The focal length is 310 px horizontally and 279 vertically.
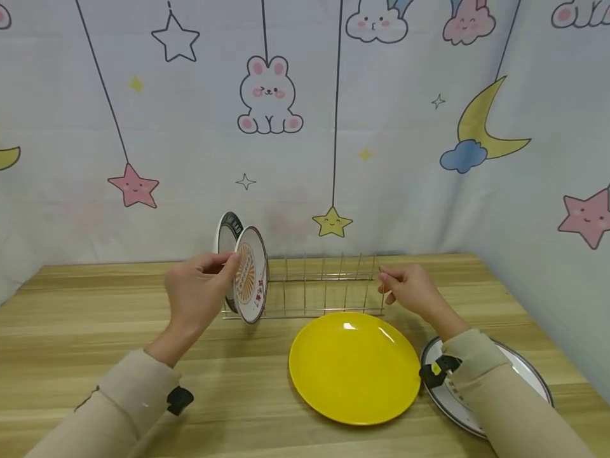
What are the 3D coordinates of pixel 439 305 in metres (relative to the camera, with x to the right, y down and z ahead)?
(0.192, 0.122, 0.440)

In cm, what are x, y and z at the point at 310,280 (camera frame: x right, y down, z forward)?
(1.1, 11.9, 65.1)

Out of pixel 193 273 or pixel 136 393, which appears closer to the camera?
pixel 136 393

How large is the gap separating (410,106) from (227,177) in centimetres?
37.4

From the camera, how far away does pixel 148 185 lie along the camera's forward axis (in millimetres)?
617

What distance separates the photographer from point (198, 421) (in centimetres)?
42.2

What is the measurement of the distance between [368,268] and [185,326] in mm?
387

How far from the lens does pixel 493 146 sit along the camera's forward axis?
2.032 feet

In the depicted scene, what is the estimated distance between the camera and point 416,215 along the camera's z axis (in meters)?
0.681

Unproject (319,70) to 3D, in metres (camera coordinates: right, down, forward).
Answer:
(0.025, -0.295, 0.522)

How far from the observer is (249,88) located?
1.753 feet

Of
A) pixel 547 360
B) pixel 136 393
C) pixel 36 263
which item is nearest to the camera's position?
pixel 136 393

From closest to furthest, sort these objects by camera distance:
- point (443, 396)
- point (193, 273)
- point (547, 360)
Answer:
point (193, 273)
point (443, 396)
point (547, 360)

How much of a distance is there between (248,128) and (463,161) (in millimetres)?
430

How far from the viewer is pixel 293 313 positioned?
580 mm

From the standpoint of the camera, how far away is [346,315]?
0.533 metres

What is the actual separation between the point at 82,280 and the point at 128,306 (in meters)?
0.148

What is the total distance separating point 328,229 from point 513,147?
41.7 cm

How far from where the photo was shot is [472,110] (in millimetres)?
568

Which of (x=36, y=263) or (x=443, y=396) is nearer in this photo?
(x=443, y=396)

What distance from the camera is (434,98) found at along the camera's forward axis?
1.811 ft

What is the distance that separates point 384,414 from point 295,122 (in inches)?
20.94
